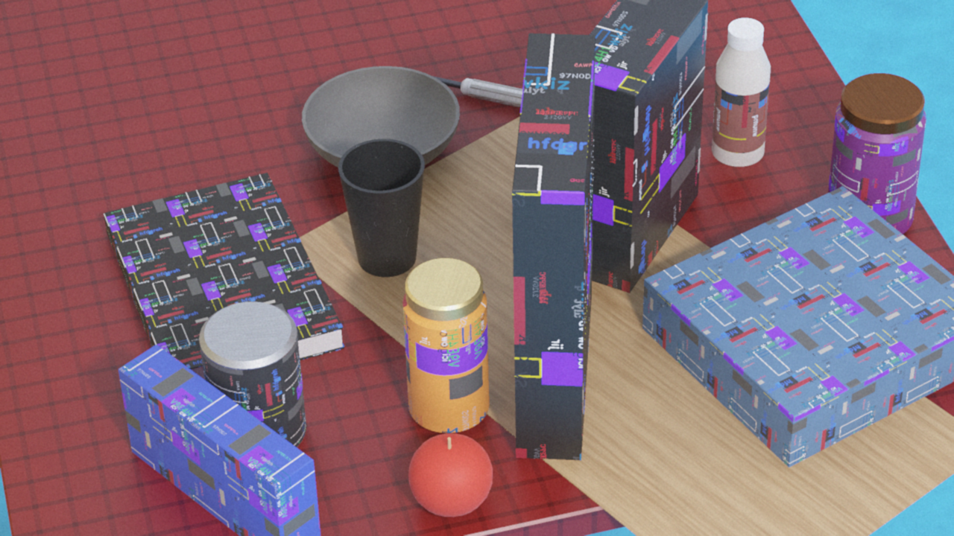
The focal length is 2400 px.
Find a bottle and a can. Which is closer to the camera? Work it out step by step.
Bottle: at (741, 96), depth ~ 206.7 cm
Can: at (257, 364), depth ~ 178.7 cm
Depths: 178.7 < 206.7
Closer to the camera: can
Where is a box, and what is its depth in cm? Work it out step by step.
Pixel: (553, 245)
Edges: (548, 459), (555, 34)
Size in the image = sqrt((555 - 548)**2 + (459 - 34)**2) = 425 px
Real size ~ 32.7 cm
Distance = focal length * real size / size in the image = 2400 * 32.7 / 425 = 184.7 cm
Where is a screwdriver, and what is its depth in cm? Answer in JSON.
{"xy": [487, 91], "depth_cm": 218.7}
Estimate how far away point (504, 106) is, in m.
2.191
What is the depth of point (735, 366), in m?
1.853
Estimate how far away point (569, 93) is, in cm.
175.9
